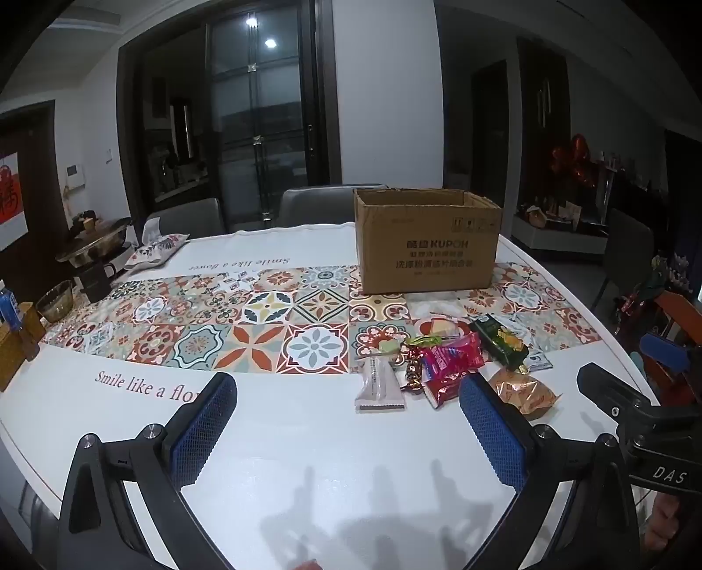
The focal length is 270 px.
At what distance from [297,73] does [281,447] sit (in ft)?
5.757

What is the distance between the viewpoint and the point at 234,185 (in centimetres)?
153.6

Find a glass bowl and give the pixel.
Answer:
[55,301]

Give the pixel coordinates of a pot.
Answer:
(99, 244)

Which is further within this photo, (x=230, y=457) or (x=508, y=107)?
(x=508, y=107)

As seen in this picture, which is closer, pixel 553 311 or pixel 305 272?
pixel 553 311

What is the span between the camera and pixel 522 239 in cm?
211.7

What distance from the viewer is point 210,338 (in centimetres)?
37.1

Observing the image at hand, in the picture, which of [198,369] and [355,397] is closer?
[355,397]

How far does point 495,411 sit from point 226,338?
0.376 meters

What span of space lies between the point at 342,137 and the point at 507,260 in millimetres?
1164

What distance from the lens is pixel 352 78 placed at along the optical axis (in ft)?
3.633

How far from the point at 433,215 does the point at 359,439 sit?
1.027 feet

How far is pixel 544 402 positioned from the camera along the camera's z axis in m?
0.211

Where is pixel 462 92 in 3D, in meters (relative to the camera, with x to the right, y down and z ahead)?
(1.542, -2.771, 2.608)

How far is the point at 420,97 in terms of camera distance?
115.7 cm

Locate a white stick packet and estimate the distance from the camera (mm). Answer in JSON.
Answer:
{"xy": [380, 384], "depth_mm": 270}

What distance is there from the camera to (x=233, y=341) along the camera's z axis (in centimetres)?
36.4

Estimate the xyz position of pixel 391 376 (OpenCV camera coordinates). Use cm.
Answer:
(4.6, 8.3, 27.6)

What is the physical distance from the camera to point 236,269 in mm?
572

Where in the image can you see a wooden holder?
(14, 340)

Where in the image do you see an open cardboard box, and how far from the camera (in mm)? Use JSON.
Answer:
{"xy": [428, 241], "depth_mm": 395}

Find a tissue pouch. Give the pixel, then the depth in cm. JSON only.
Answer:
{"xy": [156, 248], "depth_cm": 62.2}
